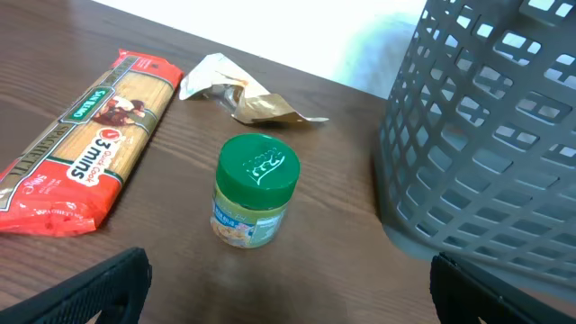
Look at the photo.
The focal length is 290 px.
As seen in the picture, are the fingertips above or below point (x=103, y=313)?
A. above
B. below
A
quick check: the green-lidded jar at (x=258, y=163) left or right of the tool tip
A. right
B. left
B
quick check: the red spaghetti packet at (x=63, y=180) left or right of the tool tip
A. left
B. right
A
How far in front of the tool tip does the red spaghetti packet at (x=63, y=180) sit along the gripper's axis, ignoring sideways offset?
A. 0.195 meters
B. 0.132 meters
B
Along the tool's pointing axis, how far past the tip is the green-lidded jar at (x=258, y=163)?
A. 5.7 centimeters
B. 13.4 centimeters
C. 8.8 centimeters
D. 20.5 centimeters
B
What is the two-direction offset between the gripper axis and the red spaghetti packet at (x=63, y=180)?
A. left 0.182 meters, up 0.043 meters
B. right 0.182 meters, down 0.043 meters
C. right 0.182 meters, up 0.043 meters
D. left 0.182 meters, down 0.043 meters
D
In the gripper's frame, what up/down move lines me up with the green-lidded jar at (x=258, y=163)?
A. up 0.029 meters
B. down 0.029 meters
B
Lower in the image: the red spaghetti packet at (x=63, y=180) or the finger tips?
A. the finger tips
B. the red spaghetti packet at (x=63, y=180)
A
